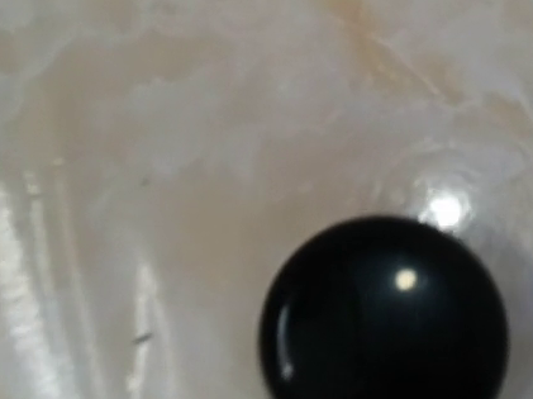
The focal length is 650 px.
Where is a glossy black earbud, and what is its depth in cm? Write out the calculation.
Position in the image: (385, 323)
Edges: (260, 329), (507, 329)
Size in pixels = 507 - 260 = 247 px
Physical size ≈ 4.8 cm
Depth = focal length · physical size / size in pixels = 650 · 4.8 / 247 = 12.6 cm
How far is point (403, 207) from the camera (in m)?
0.143
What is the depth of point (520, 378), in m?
0.129
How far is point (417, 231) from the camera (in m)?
0.126
